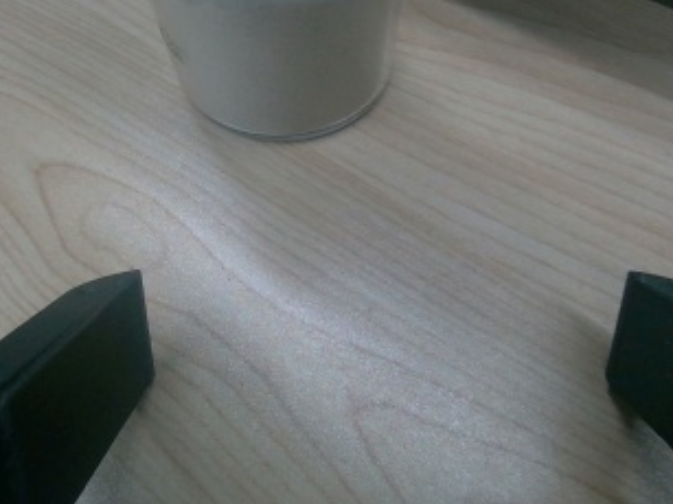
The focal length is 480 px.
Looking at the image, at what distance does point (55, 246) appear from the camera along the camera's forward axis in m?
0.09

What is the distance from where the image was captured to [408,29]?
12.4 cm

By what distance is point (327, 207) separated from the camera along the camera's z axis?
0.10 metres

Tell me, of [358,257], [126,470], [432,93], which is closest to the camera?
[126,470]

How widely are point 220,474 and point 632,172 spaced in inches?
3.93

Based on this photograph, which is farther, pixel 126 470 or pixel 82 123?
pixel 82 123

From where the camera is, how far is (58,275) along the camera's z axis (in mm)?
91

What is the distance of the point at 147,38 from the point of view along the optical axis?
124mm

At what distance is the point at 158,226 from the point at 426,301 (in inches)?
2.15

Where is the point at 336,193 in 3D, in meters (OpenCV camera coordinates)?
(0.000, -0.012, 0.099)

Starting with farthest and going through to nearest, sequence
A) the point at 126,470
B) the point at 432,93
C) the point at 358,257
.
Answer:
the point at 432,93 → the point at 358,257 → the point at 126,470

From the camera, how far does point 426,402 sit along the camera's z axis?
0.257ft

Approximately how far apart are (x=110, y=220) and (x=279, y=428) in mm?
54

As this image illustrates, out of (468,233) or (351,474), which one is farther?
(468,233)

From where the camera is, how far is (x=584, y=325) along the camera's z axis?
0.09m

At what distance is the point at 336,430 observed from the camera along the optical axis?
3.01 inches

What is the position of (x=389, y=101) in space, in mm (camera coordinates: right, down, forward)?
(12, -35, 112)

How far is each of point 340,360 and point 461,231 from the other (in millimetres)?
35

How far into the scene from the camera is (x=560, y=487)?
0.07 metres

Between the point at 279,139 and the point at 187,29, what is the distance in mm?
28

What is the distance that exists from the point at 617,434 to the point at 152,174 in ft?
0.33

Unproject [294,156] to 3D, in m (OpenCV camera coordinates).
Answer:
(-0.009, -0.021, 0.104)
